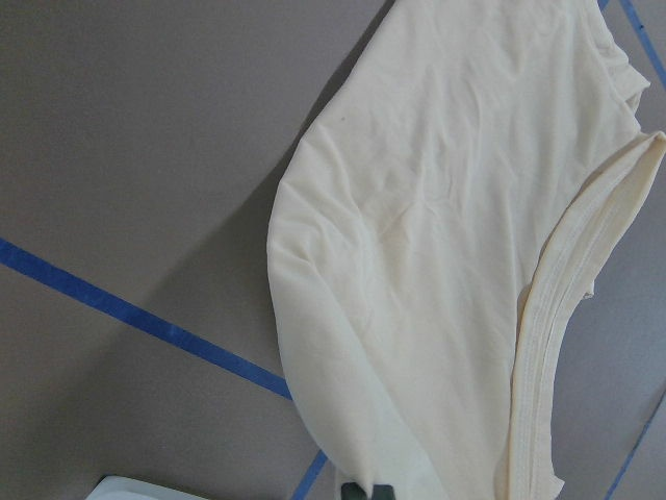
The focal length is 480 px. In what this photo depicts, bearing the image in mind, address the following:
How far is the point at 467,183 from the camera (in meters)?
0.34

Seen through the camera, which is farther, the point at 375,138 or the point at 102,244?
the point at 375,138

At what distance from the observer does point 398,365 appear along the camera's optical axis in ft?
1.04

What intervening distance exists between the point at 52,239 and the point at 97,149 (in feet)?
0.16

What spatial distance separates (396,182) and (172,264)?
5.64 inches

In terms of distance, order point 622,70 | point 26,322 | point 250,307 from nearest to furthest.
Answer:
point 26,322 → point 250,307 → point 622,70

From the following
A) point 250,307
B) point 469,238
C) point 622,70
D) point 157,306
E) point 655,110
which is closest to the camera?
point 157,306

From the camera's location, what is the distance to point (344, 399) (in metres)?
0.18

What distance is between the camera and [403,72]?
11.81 inches

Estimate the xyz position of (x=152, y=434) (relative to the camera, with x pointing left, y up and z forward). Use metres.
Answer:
(0.100, -0.101, 0.268)

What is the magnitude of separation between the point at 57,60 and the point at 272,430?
233 mm

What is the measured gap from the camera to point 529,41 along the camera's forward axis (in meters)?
0.35

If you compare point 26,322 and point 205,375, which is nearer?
point 26,322

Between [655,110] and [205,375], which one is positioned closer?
[205,375]

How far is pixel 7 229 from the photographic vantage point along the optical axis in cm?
22.1

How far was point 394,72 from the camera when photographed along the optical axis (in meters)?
0.30

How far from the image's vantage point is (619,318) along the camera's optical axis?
1.577ft

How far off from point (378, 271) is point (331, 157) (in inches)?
3.01

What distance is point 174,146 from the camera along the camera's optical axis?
0.814 feet

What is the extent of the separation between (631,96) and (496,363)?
0.826ft

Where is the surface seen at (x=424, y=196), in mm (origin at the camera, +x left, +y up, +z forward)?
(-59, 37, 317)

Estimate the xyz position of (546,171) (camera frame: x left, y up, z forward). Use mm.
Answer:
(-166, 63, 377)
